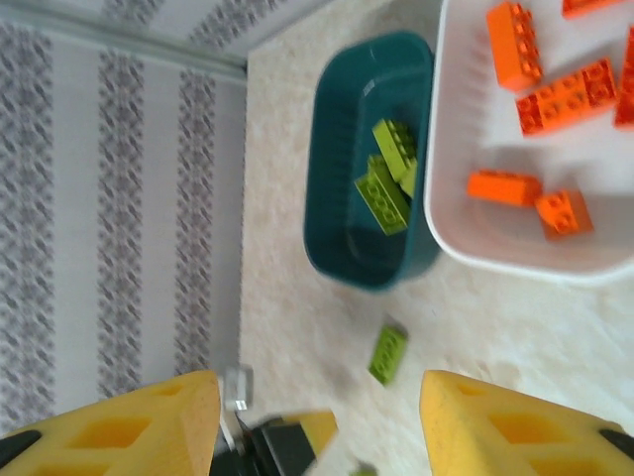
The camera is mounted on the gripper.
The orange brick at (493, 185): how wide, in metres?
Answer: Roughly 0.024 m.
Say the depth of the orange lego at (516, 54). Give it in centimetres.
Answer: 29.6 cm, roughly.
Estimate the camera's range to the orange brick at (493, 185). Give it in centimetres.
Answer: Estimated at 31.2 cm.
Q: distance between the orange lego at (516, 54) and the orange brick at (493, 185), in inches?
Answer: Just about 4.0 in.
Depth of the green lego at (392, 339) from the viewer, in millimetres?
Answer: I'd estimate 430 mm.
